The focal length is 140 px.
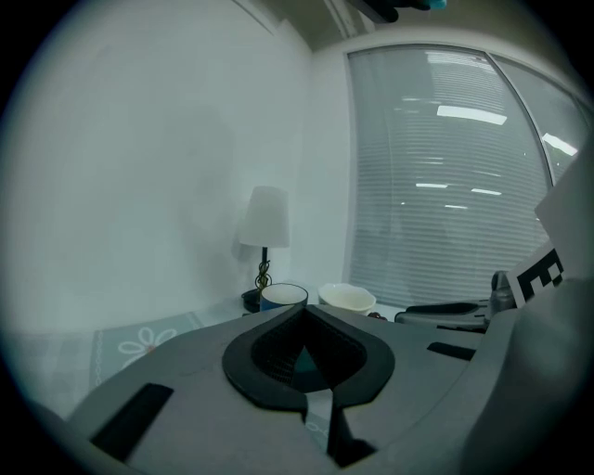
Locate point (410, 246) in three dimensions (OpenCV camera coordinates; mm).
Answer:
(438, 37, 470)

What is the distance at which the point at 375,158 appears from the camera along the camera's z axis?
1.757 ft

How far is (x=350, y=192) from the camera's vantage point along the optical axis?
575 millimetres

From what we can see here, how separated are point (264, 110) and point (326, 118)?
0.353 metres

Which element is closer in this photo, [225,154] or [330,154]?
[225,154]

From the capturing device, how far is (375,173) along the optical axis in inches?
21.25

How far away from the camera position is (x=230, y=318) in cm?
33.4

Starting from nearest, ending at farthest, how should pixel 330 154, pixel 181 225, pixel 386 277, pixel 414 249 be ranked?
pixel 181 225, pixel 414 249, pixel 386 277, pixel 330 154

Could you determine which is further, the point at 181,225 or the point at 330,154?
the point at 330,154

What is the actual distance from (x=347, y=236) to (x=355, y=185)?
0.227 meters

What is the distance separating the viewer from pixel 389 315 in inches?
15.49

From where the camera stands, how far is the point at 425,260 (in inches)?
17.18

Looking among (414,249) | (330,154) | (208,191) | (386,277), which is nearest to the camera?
(208,191)

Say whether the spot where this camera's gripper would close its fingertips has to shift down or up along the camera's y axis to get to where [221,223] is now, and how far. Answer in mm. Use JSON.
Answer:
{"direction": "up", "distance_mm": 96}

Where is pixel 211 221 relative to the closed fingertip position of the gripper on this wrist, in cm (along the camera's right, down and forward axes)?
(-26.5, -9.9, 25.6)

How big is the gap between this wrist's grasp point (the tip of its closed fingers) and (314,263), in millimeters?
548

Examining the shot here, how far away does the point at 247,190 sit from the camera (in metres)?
0.461

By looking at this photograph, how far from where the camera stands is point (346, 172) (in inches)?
22.81

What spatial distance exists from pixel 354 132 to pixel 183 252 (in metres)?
0.832

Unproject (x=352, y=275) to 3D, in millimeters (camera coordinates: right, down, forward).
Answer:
(231, 169, 587)

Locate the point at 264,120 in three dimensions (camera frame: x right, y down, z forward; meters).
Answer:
(-0.143, -0.480, 0.468)

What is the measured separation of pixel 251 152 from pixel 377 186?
20.63 inches

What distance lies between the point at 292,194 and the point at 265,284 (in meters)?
0.445

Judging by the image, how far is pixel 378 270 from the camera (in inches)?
21.00

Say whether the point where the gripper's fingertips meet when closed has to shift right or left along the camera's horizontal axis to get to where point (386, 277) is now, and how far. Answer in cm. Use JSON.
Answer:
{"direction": "right", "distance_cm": 35.1}

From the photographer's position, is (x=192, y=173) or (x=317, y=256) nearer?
(x=192, y=173)

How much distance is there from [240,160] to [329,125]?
1.705ft
